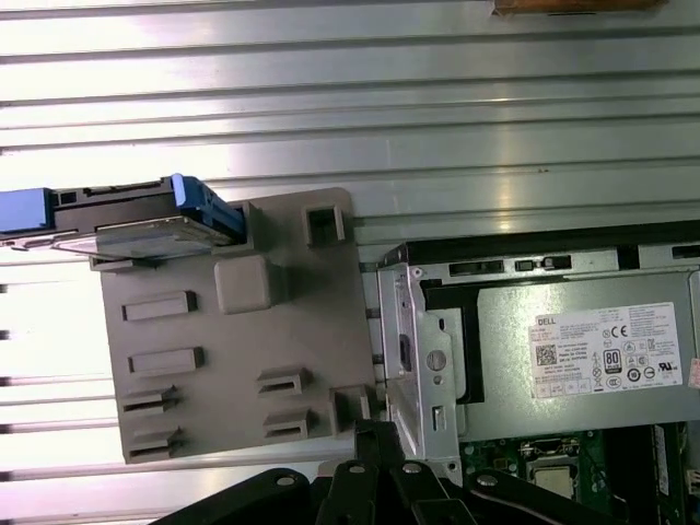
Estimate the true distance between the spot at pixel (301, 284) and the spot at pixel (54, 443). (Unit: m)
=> approximately 0.250 m
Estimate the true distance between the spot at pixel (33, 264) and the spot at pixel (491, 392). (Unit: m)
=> approximately 0.384 m
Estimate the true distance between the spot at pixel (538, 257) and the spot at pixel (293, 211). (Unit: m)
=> approximately 0.217 m
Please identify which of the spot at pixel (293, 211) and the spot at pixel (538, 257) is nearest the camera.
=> the spot at pixel (538, 257)
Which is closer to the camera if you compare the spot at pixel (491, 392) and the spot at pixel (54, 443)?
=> the spot at pixel (491, 392)
